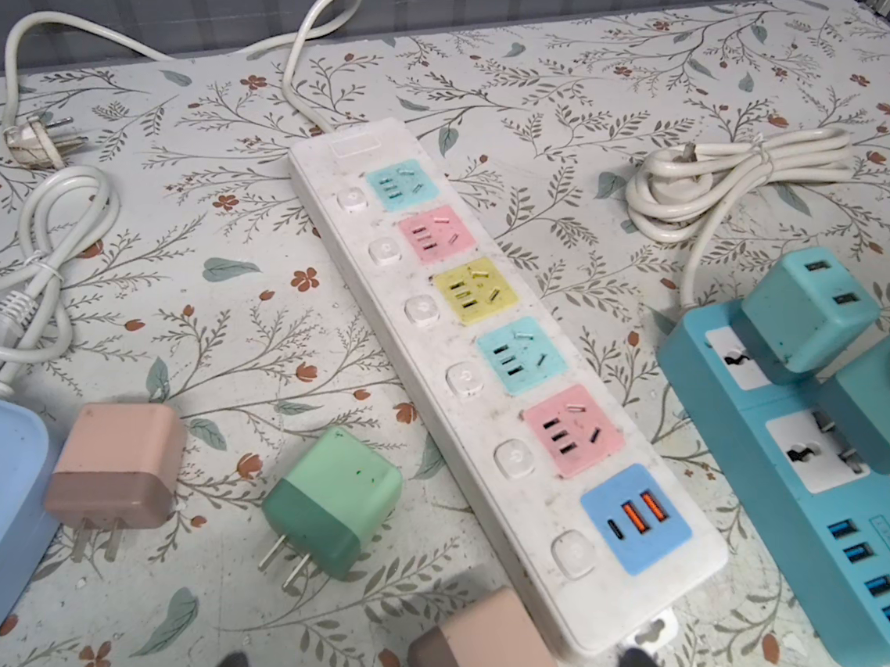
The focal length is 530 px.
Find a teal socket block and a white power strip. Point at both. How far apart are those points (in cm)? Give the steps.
Teal socket block: pixel (331, 502), depth ≈ 21.2 cm
White power strip: pixel (607, 541), depth ≈ 20.7 cm
Difference across the image ≈ 11.0 cm
Depth difference = 21.2 - 20.7 = 0.5 cm
Distance = sqrt(difference across the image^2 + depth difference^2) = sqrt(11.0^2 + 0.5^2) = 11.0 cm
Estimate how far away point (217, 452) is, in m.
0.25
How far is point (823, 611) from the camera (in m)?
0.22
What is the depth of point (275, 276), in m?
0.31
